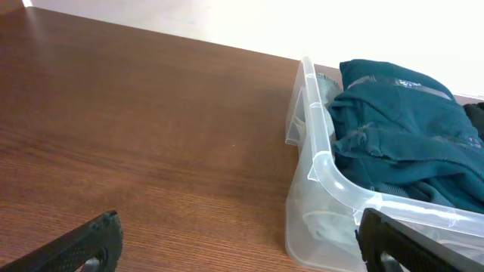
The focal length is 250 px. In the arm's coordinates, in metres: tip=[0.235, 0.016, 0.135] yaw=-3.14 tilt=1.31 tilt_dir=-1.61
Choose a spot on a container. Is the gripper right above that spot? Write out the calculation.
Container: pixel (327, 202)
Going straight down, the gripper lands: below the image
Error right in the image ≈ 0.060 m
Error up in the image ≈ 0.040 m
Image right, in the arm's axes = (cos(yaw), sin(yaw)) = (cos(-3.14), sin(-3.14)) = (-1.000, -0.002)
Image up, in the arm's axes = (-sin(yaw), cos(yaw)) = (0.002, -1.000)
Move = error right * image right + error up * image up = 0.060 * (-1.000, -0.002) + 0.040 * (0.002, -1.000) = (-0.060, -0.040) m
Goal = tip + move = (0.235, 0.016) + (-0.060, -0.040) = (0.175, -0.024) m
Length of the move = sqrt((-0.060)^2 + (-0.040)^2) = 0.072 m
Lined up (within 0.02 m)? 0.072 >= 0.02, so no
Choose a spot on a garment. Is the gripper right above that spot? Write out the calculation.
Garment: pixel (409, 144)
Going straight down, the gripper lands: below the image
Error right in the image ≈ 0.144 m
Error up in the image ≈ 0.100 m
Image right, in the arm's axes = (cos(yaw), sin(yaw)) = (cos(-3.14), sin(-3.14)) = (-1.000, -0.002)
Image up, in the arm's axes = (-sin(yaw), cos(yaw)) = (0.002, -1.000)
Move = error right * image right + error up * image up = 0.144 * (-1.000, -0.002) + 0.100 * (0.002, -1.000) = (-0.144, -0.100) m
Goal = tip + move = (0.235, 0.016) + (-0.144, -0.100) = (0.091, -0.084) m
Length of the move = sqrt((-0.144)^2 + (-0.100)^2) = 0.175 m
Lined up (within 0.02 m)? 0.175 >= 0.02, so no
